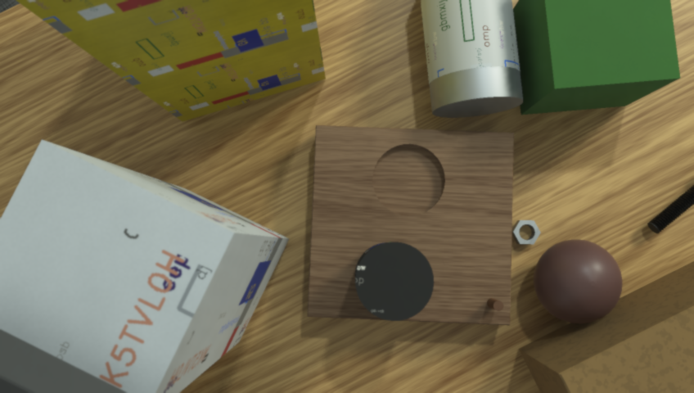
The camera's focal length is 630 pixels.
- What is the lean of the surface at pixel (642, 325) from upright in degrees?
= 0
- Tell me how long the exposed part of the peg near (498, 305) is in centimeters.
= 1.5
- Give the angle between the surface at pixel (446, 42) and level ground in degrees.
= 42
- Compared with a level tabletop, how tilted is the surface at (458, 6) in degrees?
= 22
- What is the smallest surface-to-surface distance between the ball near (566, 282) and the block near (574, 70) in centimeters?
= 7.1
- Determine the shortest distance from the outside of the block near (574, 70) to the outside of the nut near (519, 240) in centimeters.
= 5.9
